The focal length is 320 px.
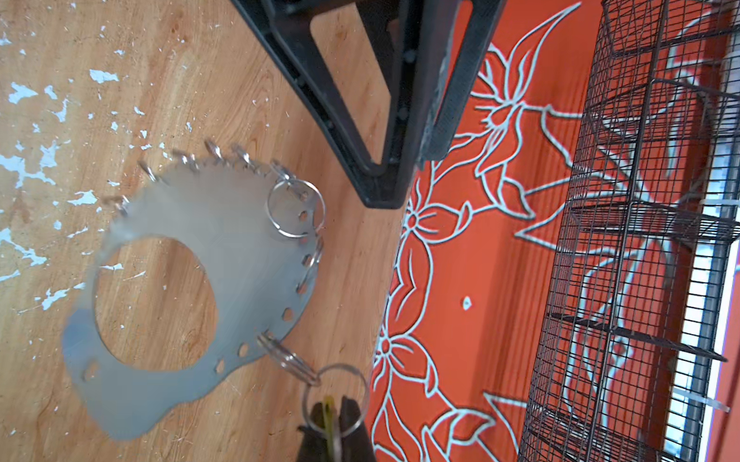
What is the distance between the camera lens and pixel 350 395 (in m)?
0.556

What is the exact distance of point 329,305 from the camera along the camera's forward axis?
0.489m

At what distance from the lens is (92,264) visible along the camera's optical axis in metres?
0.252

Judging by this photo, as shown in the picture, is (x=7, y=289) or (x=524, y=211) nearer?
(x=7, y=289)

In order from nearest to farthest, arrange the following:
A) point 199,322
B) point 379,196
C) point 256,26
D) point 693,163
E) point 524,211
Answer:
point 256,26, point 379,196, point 199,322, point 693,163, point 524,211

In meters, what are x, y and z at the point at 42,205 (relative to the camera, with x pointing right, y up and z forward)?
(-0.258, 0.019, 0.223)

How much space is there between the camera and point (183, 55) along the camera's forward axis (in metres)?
0.293

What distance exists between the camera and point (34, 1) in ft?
0.689

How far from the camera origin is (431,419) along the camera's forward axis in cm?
54.8

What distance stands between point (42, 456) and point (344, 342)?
1.216 feet

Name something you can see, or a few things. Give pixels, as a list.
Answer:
- keyring (296, 209)

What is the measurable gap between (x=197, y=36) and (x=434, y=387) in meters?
0.572

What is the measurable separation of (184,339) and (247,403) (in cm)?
12.7

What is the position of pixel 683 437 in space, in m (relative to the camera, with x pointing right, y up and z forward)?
(0.318, -0.199, 0.365)

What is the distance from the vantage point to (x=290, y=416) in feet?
1.477

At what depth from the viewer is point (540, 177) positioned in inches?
21.02

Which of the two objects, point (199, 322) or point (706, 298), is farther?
point (706, 298)

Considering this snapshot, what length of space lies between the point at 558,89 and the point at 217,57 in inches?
20.07
